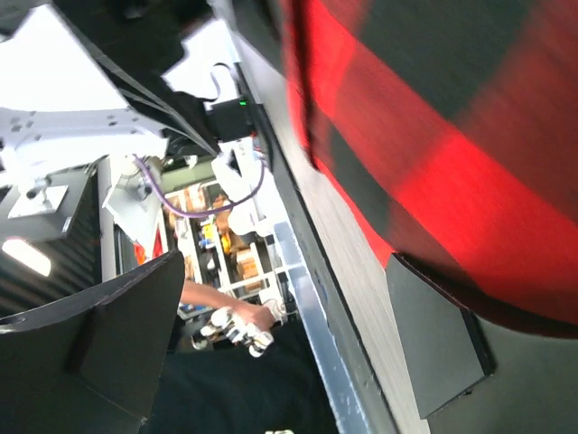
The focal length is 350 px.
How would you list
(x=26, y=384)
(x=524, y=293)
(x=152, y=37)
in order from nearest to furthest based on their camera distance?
(x=26, y=384) < (x=524, y=293) < (x=152, y=37)

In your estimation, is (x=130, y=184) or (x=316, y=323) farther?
(x=130, y=184)

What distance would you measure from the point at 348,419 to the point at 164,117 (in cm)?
53.2

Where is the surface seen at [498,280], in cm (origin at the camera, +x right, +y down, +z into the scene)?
(5.3, 1.6, 8.9)

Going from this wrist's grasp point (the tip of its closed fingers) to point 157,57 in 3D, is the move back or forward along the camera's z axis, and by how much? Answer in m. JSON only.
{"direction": "forward", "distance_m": 0.091}

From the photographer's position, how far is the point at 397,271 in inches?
5.42

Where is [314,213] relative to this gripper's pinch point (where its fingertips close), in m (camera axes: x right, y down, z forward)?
(0.027, -0.021, 0.206)

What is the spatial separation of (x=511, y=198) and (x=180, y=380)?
1024 mm

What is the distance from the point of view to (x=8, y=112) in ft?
1.348

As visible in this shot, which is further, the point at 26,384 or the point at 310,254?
the point at 310,254

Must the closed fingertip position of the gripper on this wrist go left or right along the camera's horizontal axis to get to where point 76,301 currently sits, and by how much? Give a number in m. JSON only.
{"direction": "left", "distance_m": 0.053}

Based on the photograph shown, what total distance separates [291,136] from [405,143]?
26.2cm

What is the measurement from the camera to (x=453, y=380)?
90mm

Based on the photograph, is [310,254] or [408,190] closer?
[408,190]

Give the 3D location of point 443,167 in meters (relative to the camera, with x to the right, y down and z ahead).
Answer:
(0.041, -0.013, 0.093)

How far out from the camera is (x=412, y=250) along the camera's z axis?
130mm

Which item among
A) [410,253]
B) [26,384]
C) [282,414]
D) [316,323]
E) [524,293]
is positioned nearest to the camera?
[26,384]

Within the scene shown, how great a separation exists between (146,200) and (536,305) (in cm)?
108.3

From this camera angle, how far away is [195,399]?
0.905 metres

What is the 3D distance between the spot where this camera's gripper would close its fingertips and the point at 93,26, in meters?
0.153

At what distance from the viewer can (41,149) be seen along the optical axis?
42.6cm

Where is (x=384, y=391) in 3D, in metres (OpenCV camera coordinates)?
(0.078, 0.146, 0.293)

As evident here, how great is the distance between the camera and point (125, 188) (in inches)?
38.64

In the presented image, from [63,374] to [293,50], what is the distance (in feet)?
0.432

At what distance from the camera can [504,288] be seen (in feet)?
0.290

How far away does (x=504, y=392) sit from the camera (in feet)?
0.228
